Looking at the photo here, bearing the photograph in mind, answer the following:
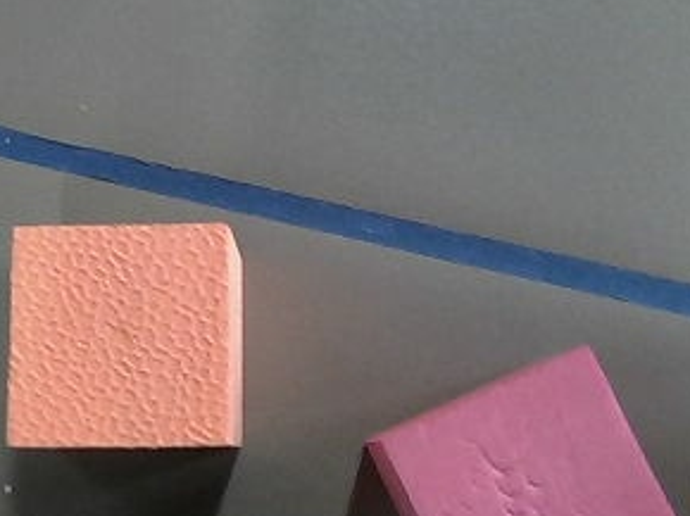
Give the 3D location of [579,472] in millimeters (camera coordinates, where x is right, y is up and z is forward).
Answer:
(60, -55, 291)

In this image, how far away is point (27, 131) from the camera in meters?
0.356

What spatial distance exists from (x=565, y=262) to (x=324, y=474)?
101 millimetres

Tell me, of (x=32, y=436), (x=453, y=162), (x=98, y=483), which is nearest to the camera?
(x=32, y=436)

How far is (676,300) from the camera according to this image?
0.357 meters

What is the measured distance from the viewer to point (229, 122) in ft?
1.181

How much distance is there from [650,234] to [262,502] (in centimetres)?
14.8

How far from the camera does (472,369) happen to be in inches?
13.81

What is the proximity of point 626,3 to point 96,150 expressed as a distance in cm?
17.8

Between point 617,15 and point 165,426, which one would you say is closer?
point 165,426

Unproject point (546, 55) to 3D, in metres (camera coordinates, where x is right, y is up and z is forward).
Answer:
(0.064, 0.065, 0.368)

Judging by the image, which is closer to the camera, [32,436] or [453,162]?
[32,436]

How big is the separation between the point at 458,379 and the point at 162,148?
0.120 meters

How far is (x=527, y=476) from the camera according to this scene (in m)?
0.290

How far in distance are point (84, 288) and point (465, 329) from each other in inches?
4.93

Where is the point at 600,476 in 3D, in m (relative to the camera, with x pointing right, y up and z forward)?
(0.065, -0.056, 0.291)

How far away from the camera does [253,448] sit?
1.128 feet

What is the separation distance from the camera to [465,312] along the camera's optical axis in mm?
354

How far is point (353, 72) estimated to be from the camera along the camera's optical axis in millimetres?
364

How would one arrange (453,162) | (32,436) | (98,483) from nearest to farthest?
(32,436) < (98,483) < (453,162)

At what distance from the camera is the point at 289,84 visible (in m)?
0.363

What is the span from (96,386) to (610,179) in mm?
178

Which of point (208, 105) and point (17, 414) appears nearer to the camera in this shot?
point (17, 414)
